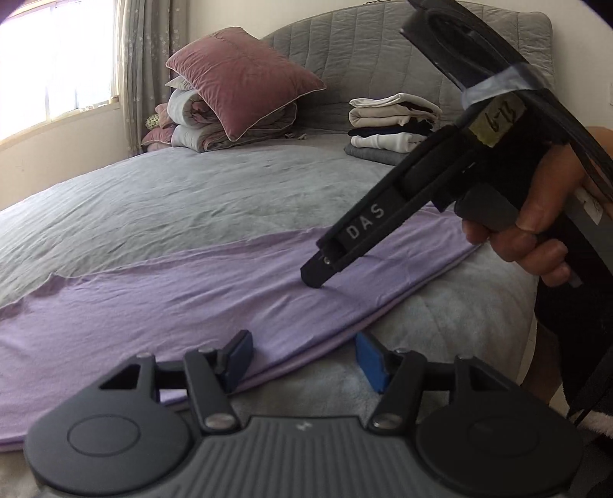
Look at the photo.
Locate the mauve pillow and estimate the distance from the camera (m). (Use 'none' if it's out of view.)
(245, 77), 0.83 meters
Point to a grey bed, then give the depth in m. (Use 'none' if it's out of view.)
(191, 199), 0.43 meters
Give the depth of the long lilac garment at (161, 306) relative to the camera. No need to be exact. (Use 'none' if it's out of view.)
About 0.18 meters.
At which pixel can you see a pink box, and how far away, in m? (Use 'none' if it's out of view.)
none
